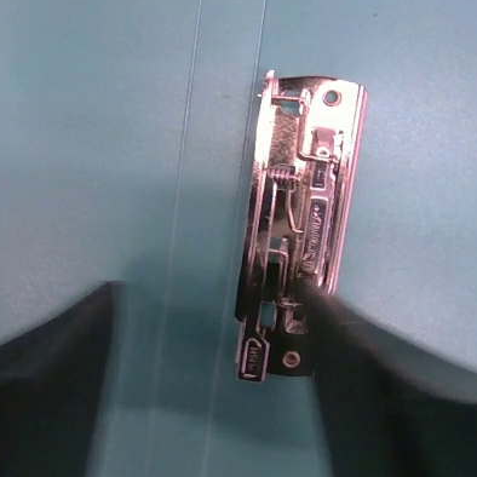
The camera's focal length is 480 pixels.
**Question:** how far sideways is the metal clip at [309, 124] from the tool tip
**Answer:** Right: 32 millimeters.

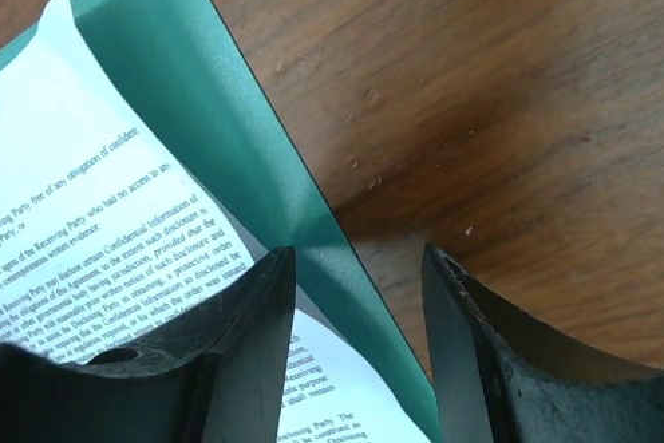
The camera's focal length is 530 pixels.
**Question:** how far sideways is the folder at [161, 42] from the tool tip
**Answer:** Left: 54 millimeters.

